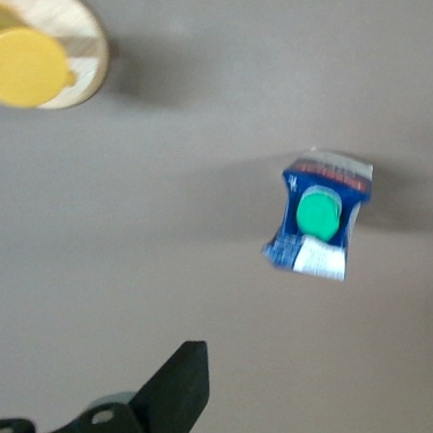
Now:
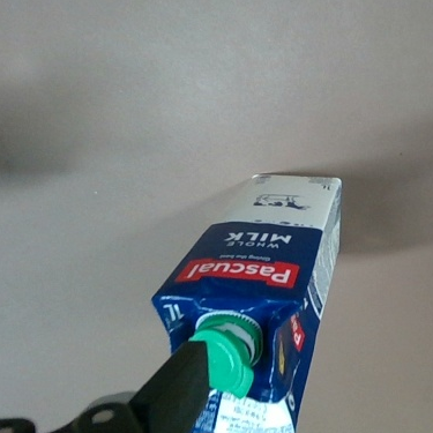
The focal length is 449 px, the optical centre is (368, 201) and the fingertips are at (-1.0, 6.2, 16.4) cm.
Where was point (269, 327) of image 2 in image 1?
[347, 206]
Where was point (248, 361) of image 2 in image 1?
[337, 217]
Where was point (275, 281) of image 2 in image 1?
[353, 185]
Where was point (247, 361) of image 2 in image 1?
[336, 217]
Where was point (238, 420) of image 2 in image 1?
[311, 261]
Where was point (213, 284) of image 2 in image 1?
[317, 177]
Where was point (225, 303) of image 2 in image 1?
[326, 185]
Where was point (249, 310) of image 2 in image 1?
[339, 191]
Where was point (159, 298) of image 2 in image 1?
[287, 173]
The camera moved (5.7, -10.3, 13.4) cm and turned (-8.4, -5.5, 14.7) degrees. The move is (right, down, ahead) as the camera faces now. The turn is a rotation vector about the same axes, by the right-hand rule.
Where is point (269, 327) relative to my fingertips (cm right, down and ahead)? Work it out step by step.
Same point in image 1: (347, 206)
Lens distortion: small
Corrected for the turn = (347, 206) rotated by (8.4, 5.5, -14.7) degrees = (383, 140)
Shift in y = 140 − 327 = -187 px
Pixels from centre = 140 − 201 = -61 px
Depth = (focal length × move down − pixels from centre × move ahead) ÷ shift = (449 × (-10.3) − (-61) × 13.4) ÷ (-187) = (-4624.7 − (-817.4)) ÷ (-187) = -3807.3 ÷ (-187) = 20.4 cm
Right of the camera = (x − centre x) × depth ÷ focal length = (269 − 368) × 20.4 ÷ 449 = -4.5 cm
Down from the camera = (y − centre y) × depth ÷ focal length = (327 − 201) × 20.4 ÷ 449 = 5.7 cm
From the fingertips = (right, down, depth) − fingertips = (-4.5, 5.7, 20.4) − (-1.0, 6.2, 16.4) = (-3.5, -0.5, 4.0) cm
Is that point where the fingertips would close? no
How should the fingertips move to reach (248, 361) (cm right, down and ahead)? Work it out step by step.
Same point in image 1: (337, 217)
Lens distortion: small
Corrected for the turn = (337, 217) rotated by (8.4, 5.5, -14.7) degrees = (376, 154)
Shift in y = 154 − 361 = -207 px
Pixels from centre = 154 − 201 = -47 px
Depth = (focal length × move down − pixels from centre × move ahead) ÷ shift = (449 × (-10.3) − (-47) × 13.4) ÷ (-207) = (-4624.7 − (-629.8)) ÷ (-207) = -3994.9 ÷ (-207) = 19.3 cm
Right of the camera = (x − centre x) × depth ÷ focal length = (248 − 368) × 19.3 ÷ 449 = -5.2 cm
Down from the camera = (y − centre y) × depth ÷ focal length = (361 − 201) × 19.3 ÷ 449 = 6.9 cm
From the fingertips = (right, down, depth) − fingertips = (-5.2, 6.9, 19.3) − (-1.0, 6.2, 16.4) = (-4.2, 0.7, 2.9) cm
Is that point where the fingertips would close? no
